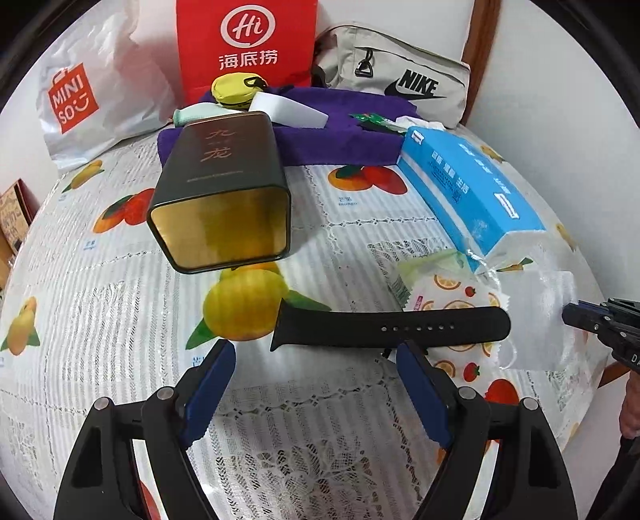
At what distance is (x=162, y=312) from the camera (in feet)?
0.440

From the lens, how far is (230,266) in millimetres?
158

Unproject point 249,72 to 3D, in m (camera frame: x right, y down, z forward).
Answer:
(-0.110, -0.339, 0.288)

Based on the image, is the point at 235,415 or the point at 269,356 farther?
the point at 269,356

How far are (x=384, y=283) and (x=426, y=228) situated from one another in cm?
8.0

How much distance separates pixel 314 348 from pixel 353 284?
51 mm

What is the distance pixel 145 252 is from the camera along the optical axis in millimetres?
157

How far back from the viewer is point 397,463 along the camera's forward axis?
0.099 m

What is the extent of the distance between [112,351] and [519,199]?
1.105 ft

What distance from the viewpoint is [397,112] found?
327mm

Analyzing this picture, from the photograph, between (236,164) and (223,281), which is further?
(223,281)

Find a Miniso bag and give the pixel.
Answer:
(91, 96)

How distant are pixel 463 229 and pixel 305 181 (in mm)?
148

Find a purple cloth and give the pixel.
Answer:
(340, 128)

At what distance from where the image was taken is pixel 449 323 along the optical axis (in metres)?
0.118

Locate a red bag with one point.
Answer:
[243, 44]

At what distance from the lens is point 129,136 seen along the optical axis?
0.250 metres

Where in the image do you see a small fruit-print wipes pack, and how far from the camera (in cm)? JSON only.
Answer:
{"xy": [444, 296], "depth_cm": 13.2}

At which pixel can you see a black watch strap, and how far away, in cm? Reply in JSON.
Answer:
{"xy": [390, 326], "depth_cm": 12.4}

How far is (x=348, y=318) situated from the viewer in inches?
5.12

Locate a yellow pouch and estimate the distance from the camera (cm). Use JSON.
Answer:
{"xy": [235, 90], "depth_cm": 20.4}

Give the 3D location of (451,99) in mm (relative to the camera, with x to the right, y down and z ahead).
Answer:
(281, -371, 352)

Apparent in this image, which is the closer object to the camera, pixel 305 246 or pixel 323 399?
pixel 323 399
